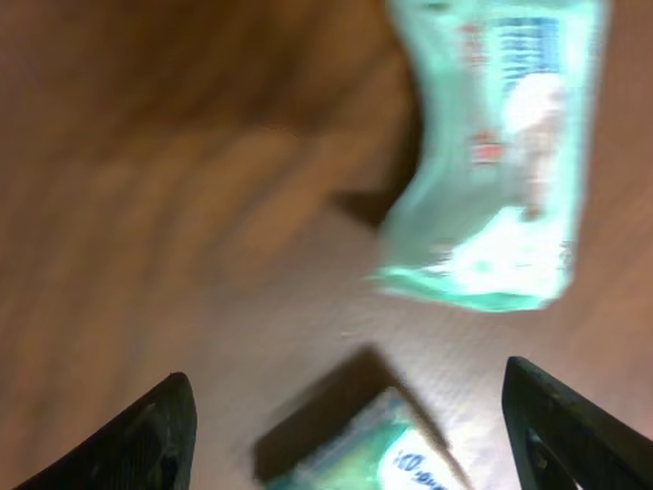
> Let me know the depth of the point at 15,30.
a. 0.03 m b. 0.15 m c. 0.07 m
b
> Let me know the depth of the point at 310,199.
a. 0.17 m b. 0.05 m c. 0.09 m
a
> Let me know the depth of the point at 68,429.
a. 0.35 m b. 0.18 m c. 0.67 m
b
> Let me know the depth of the point at 542,37.
a. 0.06 m b. 0.04 m c. 0.09 m d. 0.13 m
d
